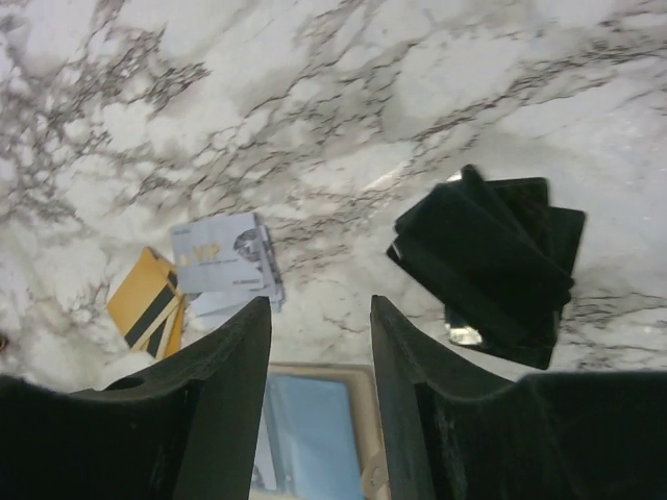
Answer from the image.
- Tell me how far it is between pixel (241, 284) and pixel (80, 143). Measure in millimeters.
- 219 millimeters
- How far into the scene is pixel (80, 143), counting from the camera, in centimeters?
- 37.0 centimeters
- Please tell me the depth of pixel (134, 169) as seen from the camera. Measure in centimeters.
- 34.1 centimeters
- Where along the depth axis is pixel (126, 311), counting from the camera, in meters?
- 0.362 meters
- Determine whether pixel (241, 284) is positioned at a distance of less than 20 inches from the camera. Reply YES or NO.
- YES
